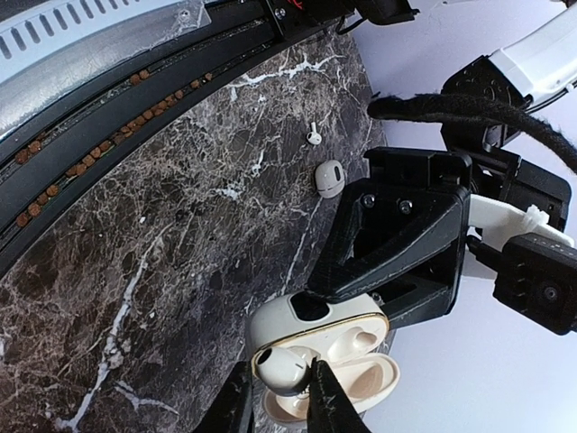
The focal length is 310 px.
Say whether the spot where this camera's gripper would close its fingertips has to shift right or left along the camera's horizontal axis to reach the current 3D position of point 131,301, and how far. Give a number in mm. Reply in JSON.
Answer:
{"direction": "left", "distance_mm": 106}

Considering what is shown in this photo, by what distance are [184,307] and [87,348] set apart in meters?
0.086

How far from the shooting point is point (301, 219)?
1.197 ft

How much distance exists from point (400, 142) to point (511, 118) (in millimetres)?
605

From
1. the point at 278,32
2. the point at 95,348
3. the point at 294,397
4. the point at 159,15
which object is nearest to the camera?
the point at 294,397

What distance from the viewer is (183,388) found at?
0.227 m

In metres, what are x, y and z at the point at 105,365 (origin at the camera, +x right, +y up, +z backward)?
(-0.122, -0.104, -0.176)

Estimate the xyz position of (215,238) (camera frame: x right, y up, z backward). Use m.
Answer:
(-0.055, -0.018, -0.260)

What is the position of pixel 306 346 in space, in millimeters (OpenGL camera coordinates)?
(9, -44, -99)

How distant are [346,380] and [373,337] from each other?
2.0cm

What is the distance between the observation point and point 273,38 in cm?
31.9

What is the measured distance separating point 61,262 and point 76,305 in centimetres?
2.9

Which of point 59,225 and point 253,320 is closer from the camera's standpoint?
point 253,320

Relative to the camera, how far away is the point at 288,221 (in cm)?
34.4

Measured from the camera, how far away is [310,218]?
1.250ft

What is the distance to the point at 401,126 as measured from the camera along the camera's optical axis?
0.607 m

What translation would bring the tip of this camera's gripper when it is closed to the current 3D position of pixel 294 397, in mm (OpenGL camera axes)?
(5, -13, -5)

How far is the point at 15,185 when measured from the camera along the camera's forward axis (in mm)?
133

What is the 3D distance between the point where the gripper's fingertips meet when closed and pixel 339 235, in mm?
68

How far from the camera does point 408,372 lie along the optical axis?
2.168 feet

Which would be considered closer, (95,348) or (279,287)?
(95,348)

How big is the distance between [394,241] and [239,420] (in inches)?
3.60

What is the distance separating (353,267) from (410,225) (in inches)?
1.34

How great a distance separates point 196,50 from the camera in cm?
23.6

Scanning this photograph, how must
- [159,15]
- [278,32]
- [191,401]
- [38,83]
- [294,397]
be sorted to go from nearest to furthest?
1. [294,397]
2. [38,83]
3. [159,15]
4. [191,401]
5. [278,32]

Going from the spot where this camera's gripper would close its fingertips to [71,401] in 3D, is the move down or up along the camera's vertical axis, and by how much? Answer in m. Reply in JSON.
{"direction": "down", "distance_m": 0.073}

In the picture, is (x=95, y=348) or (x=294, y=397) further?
(x=95, y=348)
